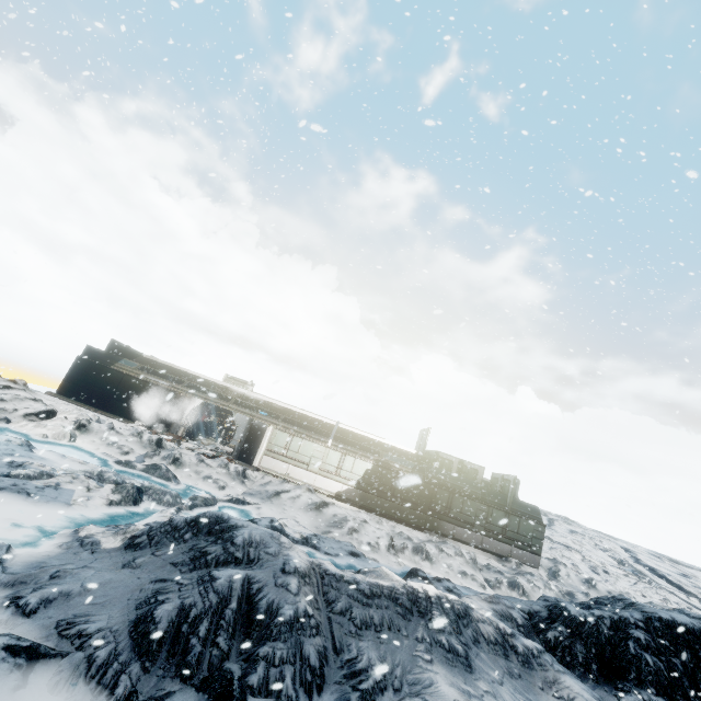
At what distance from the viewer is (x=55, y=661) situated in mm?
4496

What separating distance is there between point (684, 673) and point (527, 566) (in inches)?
511

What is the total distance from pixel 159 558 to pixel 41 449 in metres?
10.5

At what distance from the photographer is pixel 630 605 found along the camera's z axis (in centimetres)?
1188

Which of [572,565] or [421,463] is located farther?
[572,565]

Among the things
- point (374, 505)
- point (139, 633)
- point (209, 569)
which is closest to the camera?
point (139, 633)

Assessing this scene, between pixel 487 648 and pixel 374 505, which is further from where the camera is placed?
pixel 374 505

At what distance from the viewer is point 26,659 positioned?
4336 millimetres

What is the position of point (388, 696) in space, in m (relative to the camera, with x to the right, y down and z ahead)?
(0.56, 5.15, 5.22)

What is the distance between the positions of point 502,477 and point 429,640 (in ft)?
66.9

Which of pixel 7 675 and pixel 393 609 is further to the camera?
pixel 393 609

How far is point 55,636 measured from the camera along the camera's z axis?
481cm

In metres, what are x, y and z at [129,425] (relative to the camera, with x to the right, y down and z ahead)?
(-13.48, 4.58, 21.41)

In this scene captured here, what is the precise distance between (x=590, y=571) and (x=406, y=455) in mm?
17316

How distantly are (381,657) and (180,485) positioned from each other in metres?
12.8

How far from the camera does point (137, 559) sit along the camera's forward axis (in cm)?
676

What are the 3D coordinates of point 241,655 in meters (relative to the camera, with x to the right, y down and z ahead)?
(-1.58, 4.43, 5.09)

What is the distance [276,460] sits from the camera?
22.3 meters

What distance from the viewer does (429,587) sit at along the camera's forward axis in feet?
25.7

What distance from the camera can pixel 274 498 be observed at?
57.4ft

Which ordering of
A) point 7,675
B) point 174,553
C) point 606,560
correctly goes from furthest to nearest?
point 606,560 → point 174,553 → point 7,675

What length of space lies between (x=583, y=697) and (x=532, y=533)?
16.5 meters

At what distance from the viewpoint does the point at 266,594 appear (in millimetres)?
5977
